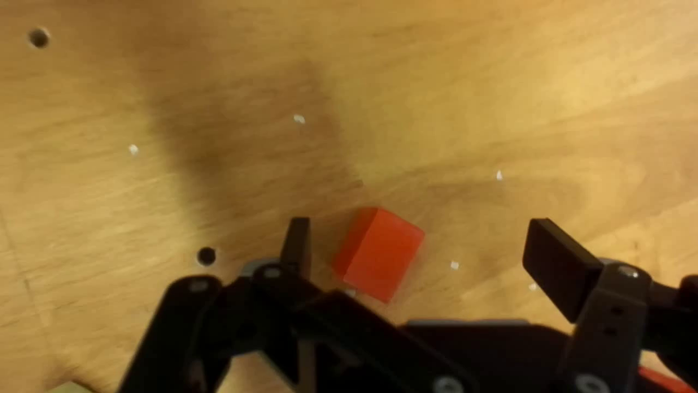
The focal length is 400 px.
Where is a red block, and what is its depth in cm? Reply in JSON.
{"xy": [384, 257], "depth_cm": 18.4}
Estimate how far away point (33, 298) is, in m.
0.19
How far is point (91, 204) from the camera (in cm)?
19.3
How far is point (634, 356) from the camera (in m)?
0.08
